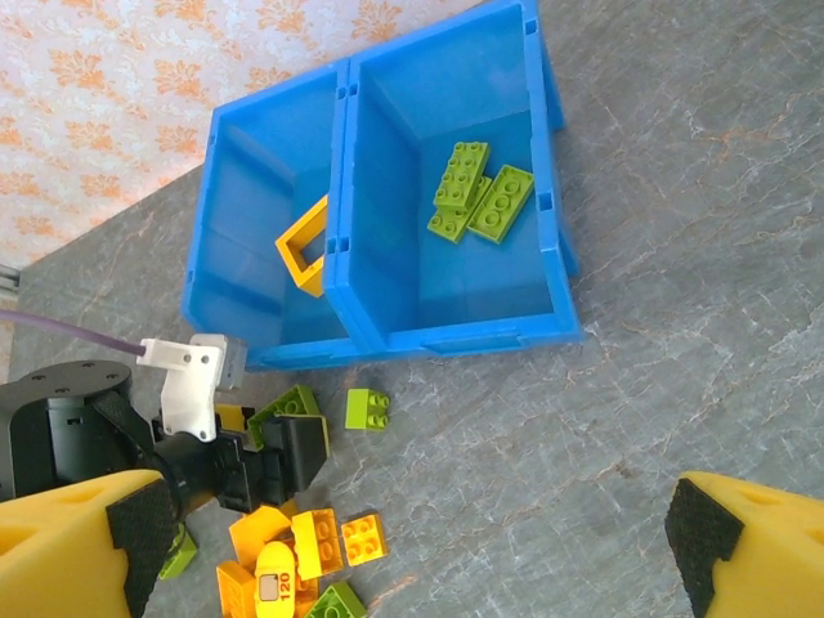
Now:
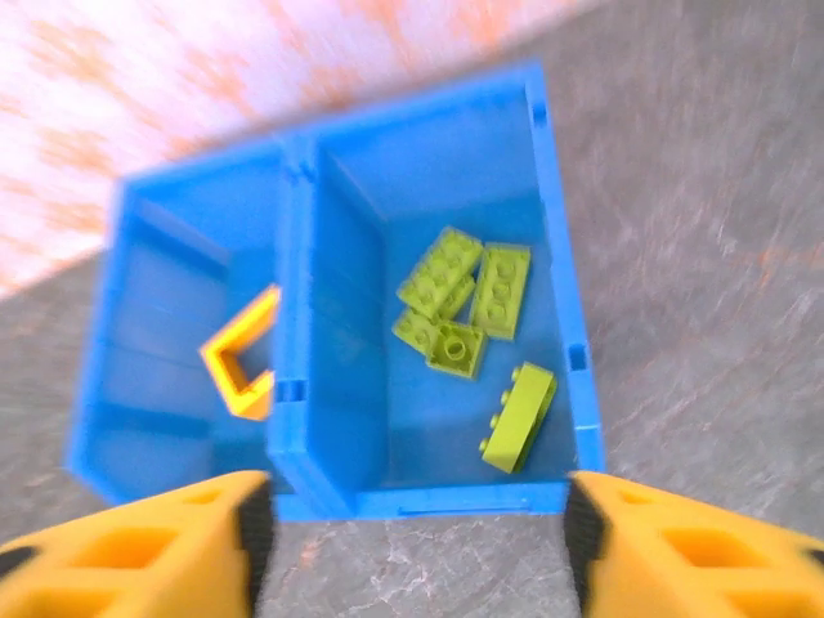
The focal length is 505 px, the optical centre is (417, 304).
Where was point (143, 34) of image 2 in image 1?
out of view
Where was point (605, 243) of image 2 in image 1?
[595, 134]
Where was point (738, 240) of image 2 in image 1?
[706, 122]
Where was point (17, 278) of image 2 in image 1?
[130, 193]
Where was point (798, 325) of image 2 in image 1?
[748, 188]
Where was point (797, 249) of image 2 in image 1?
[755, 126]
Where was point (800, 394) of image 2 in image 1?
[741, 242]
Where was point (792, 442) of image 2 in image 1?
[729, 279]
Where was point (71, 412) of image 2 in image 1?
[176, 290]
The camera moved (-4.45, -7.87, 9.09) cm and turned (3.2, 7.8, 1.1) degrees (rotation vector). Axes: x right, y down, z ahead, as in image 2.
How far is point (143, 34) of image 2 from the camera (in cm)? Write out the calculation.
In image 1: out of view, so can't triangulate
Depth by eye ≈ 35.7 cm
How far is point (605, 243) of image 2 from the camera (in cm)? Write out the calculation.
In image 1: (595, 134)
Lens distortion: small
With the camera's turn undone = (595, 134) rotated by (-3.2, -7.8, -1.1) degrees = (516, 168)
Shift in x = 516 - 605 = -89 px
Pixels from centre = 516 - 417 = 99 px
Depth = (focal length * move right - pixels from centre * move ahead) / shift = (505 * (-4.45) - 99 * 9.09) / (-89) = (-2247.25 - 899.91) / (-89) = -3147.16 / (-89) = 35.4 cm
